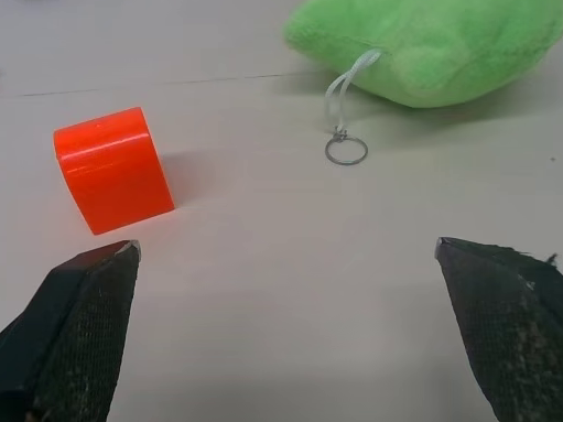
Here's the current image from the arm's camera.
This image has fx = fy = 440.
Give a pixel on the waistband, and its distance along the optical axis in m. can't see any waistband
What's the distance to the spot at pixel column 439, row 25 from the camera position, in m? approximately 0.164m
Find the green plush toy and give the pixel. column 440, row 25
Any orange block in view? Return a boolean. true
